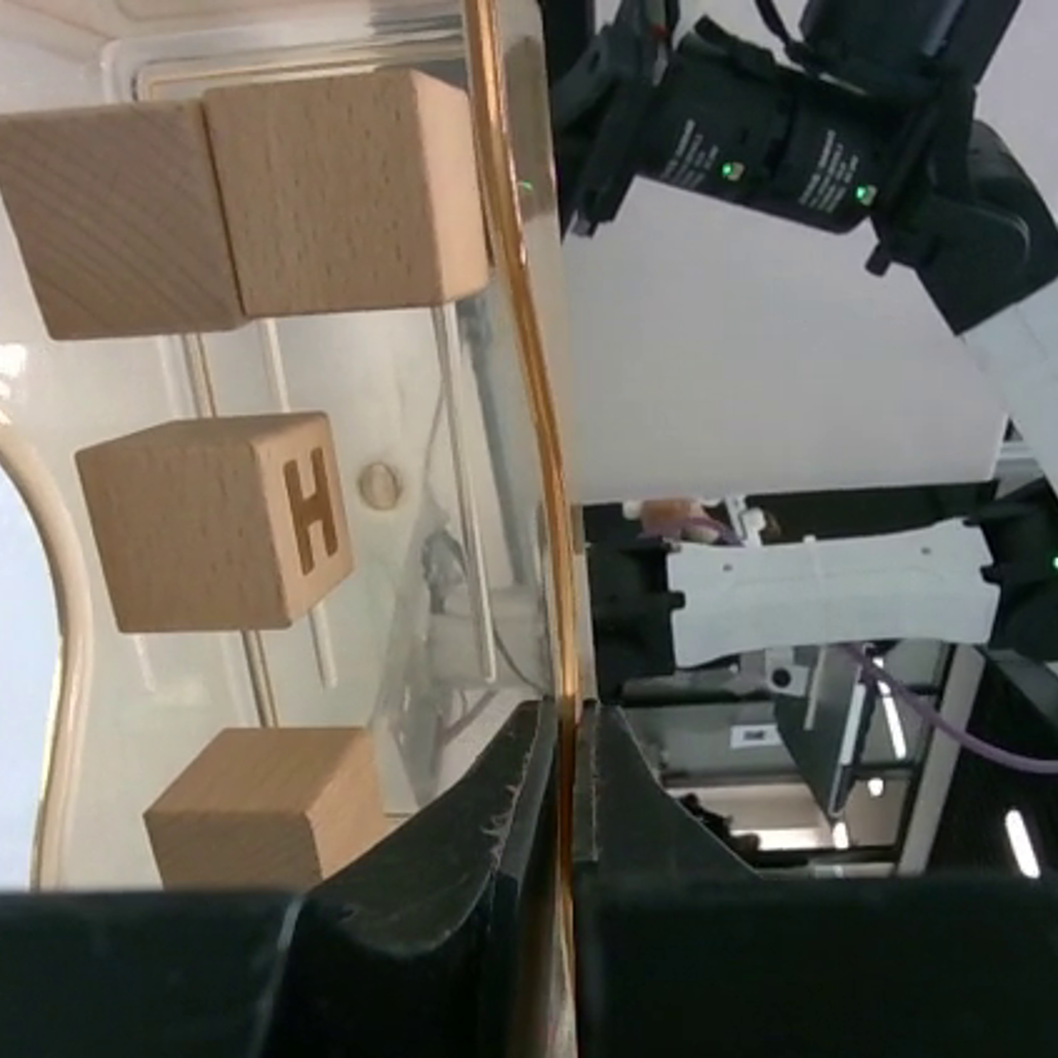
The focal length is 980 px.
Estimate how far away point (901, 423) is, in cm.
105.4
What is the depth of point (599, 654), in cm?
59.7
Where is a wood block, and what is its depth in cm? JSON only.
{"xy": [111, 188], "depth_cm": 14.2}
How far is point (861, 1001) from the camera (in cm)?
3.2
